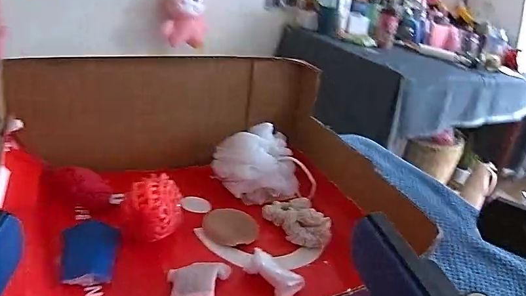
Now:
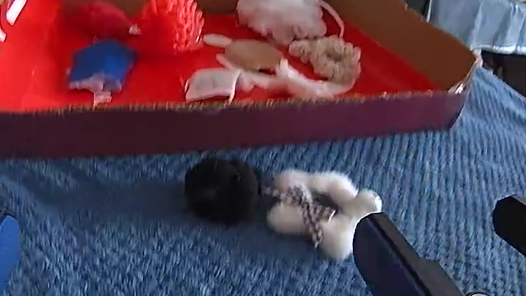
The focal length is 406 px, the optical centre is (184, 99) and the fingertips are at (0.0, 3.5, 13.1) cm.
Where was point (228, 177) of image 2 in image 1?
out of view
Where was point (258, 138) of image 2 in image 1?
out of view
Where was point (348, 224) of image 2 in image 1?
out of view
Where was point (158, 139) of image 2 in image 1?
out of view
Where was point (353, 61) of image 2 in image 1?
[323, 230]
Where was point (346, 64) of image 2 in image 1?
[317, 233]
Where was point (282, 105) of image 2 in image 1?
out of view
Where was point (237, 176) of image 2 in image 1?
out of view
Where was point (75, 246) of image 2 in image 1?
out of view
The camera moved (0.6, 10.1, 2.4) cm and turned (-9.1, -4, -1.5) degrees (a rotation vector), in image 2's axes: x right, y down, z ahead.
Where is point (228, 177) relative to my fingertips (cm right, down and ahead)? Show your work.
In image 1: out of view, so can't triangulate
Depth ≈ 18.6 cm
Right of the camera = (x - centre x) · depth / focal length = (228 - 184) · 18.6 / 406 = 2.0 cm
Down from the camera = (y - centre y) · depth / focal length = (177 - 99) · 18.6 / 406 = 3.6 cm
From the fingertips = (right, down, depth) - fingertips = (2.0, 3.6, 18.6) - (0.0, 3.5, 13.1) = (2.0, 0.1, 5.5) cm
Between the fingers? no
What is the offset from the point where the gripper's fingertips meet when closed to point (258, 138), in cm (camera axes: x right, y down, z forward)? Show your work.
In image 1: out of view, so can't triangulate
Depth ≈ 23.9 cm
Right of the camera = (x - centre x) · depth / focal length = (258 - 184) · 23.9 / 406 = 4.4 cm
Down from the camera = (y - centre y) · depth / focal length = (138 - 99) · 23.9 / 406 = 2.3 cm
From the fingertips = (right, down, depth) - fingertips = (4.4, 2.3, 23.9) - (0.0, 3.5, 13.1) = (4.4, -1.2, 10.8) cm
Between the fingers? no
